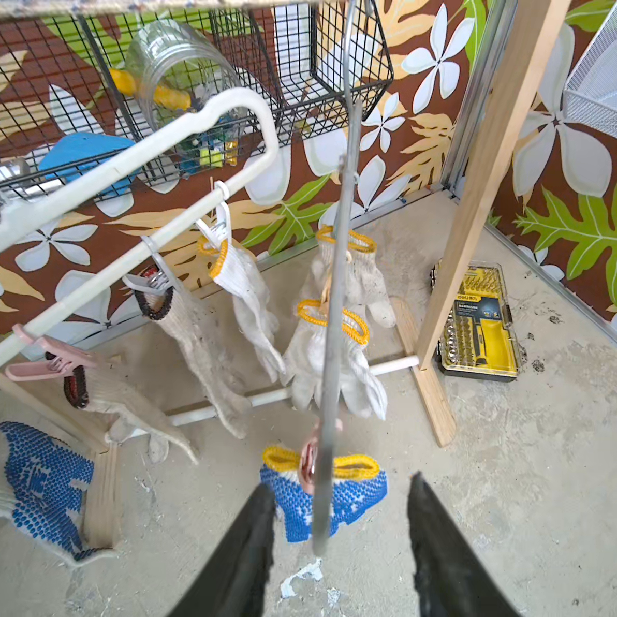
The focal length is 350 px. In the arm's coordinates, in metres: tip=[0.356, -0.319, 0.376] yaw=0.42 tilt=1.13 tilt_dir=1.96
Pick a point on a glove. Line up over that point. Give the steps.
Glove: at (25, 480)
Where the gripper would land: (327, 568)
Offset right in the picture ≈ -0.264 m
Offset up in the picture ≈ 0.054 m
Picture right, in the arm's axes = (cos(yaw), sin(yaw)) = (cos(0.42), sin(0.42)) = (0.913, 0.408)
Picture up, in the arm's axes = (-sin(yaw), cos(yaw)) = (-0.408, 0.913)
Move = offset right · picture right + offset up · picture up = -0.264 · (0.913, 0.408) + 0.054 · (-0.408, 0.913) = (-0.263, -0.058) m
Target = tip + move = (0.356, -0.319) + (-0.263, -0.058) = (0.093, -0.377) m
Length of the move = √((-0.263)² + (-0.058)²) = 0.269 m
Lined up before the move (within 0.02 m)? 0.269 ≥ 0.02, so no
